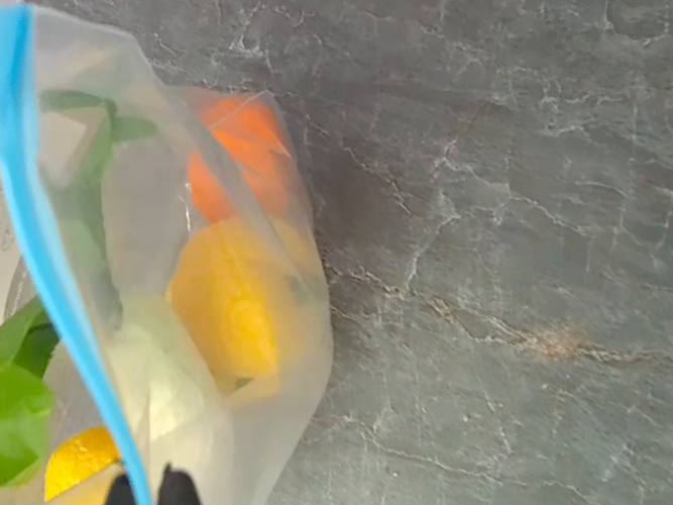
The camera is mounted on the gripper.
Could you estimate how far pixel (370,157) is from the camera?
=> roughly 0.359 m
Can you tell how far pixel (285,123) is from the camera?
=> roughly 0.378 m
How far away does pixel (310,52) sit from the point where this was shot?
=> roughly 0.377 m
Which is farther from the spot the photo was taken from, pixel (172,69) or pixel (570,235)?
=> pixel (172,69)
Where along the depth axis is pixel (629,468), counting from the camera?
=> roughly 0.313 m
How much is the distance from pixel (310,52) to pixel (285,123)?
=> roughly 0.040 m
I need the actual distance from pixel (570,235) to pixel (172,69), not the on-screen one.
=> roughly 0.234 m
From the camera, how far is pixel (141,8)?
=> roughly 0.427 m
